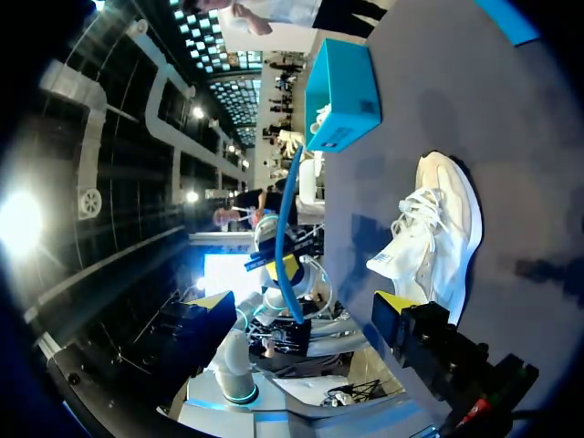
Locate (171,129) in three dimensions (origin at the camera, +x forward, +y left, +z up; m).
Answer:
(4.282, 4.091, 2.917)

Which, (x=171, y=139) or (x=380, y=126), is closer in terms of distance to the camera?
(x=380, y=126)

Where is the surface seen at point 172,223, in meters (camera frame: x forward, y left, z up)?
(4.937, 4.123, 0.042)

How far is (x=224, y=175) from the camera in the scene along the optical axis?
7.256 metres

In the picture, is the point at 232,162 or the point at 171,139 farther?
the point at 232,162

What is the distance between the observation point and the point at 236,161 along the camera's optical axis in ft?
24.271

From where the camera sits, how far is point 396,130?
369 mm

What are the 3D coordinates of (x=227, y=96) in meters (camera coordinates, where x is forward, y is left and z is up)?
(6.130, 3.165, 5.257)

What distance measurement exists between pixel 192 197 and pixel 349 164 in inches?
267.17

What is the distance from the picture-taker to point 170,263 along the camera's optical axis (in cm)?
480.1

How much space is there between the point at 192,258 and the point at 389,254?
707.5cm

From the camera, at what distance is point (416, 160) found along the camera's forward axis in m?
0.321

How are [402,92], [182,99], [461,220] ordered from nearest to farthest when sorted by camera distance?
[461,220] → [402,92] → [182,99]

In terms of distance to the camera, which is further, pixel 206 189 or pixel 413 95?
pixel 206 189

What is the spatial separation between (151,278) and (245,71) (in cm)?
764.7

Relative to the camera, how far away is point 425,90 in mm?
245

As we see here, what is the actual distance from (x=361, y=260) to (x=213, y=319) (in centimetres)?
57.3

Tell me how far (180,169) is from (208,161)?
1.748m

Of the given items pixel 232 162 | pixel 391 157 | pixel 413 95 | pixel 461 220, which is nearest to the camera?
pixel 461 220

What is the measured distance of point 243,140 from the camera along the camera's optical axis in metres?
7.405

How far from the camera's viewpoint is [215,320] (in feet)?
0.274

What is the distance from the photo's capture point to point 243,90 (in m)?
5.972

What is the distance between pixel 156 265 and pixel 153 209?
1601mm
